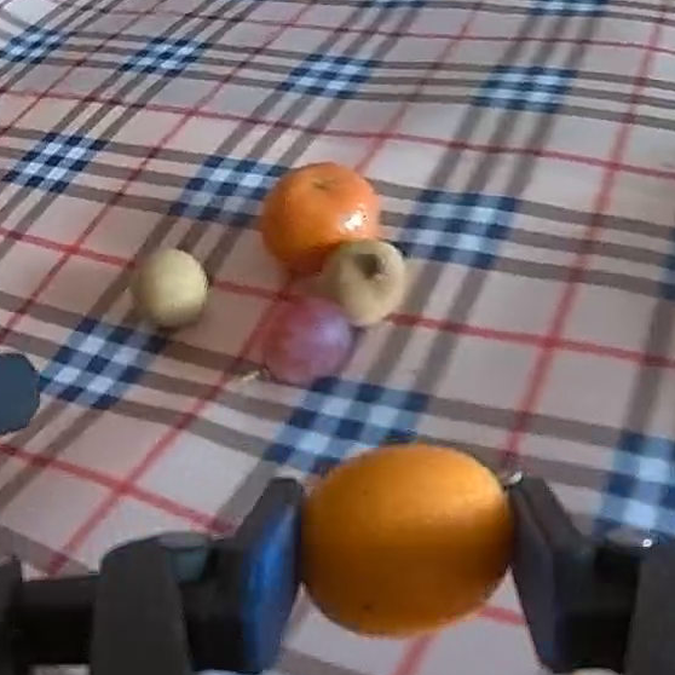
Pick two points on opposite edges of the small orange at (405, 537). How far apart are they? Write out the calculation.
Real size ≈ 2.7 cm
Edges: (405, 444), (405, 634)
Size in the image = 634 - 444 = 190 px
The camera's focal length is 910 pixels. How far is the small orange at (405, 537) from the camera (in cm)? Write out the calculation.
Depth = focal length · real size / size in the image = 910 · 2.7 / 190 = 12.9 cm
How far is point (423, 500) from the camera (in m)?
0.123
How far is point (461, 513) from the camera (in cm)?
12.3
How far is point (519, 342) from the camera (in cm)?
29.2
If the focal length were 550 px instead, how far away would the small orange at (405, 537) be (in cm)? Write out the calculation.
Depth = focal length · real size / size in the image = 550 · 2.7 / 190 = 7.8 cm
